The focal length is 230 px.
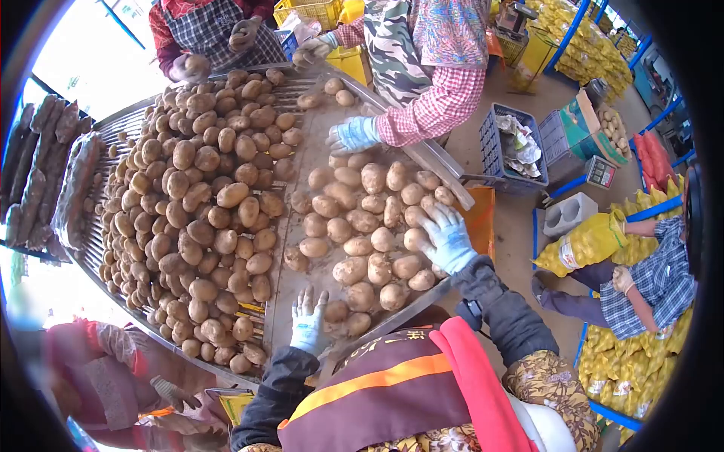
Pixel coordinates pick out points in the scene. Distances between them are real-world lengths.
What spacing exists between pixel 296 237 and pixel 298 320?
206 millimetres

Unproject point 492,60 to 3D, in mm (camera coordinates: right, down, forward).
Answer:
(1074, -1253, 1186)

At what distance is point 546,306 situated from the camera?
2.854 ft

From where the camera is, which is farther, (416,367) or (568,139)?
(568,139)

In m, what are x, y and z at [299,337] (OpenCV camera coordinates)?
(-0.105, 0.229, 0.416)

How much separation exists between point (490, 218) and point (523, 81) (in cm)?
167.7

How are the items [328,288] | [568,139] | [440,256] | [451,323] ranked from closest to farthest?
[451,323] < [440,256] < [328,288] < [568,139]

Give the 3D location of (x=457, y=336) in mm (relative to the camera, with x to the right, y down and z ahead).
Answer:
(141, 152, 261)

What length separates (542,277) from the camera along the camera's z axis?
1.02 meters

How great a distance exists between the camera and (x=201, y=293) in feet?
1.45

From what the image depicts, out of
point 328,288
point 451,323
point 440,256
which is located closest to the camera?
point 451,323

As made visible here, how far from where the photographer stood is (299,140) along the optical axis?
1.960 feet

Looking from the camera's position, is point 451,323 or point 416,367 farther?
point 451,323

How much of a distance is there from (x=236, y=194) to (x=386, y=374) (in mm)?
457

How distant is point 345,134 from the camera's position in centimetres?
51.6

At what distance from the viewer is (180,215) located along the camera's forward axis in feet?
1.43

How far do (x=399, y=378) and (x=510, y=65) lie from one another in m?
2.45

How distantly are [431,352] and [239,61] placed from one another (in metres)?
0.98

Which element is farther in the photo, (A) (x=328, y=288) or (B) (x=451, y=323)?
(A) (x=328, y=288)

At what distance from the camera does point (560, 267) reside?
840mm

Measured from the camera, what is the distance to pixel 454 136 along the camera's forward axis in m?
1.22

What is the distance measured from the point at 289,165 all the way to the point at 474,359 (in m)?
0.55

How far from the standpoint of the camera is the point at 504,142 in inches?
42.10
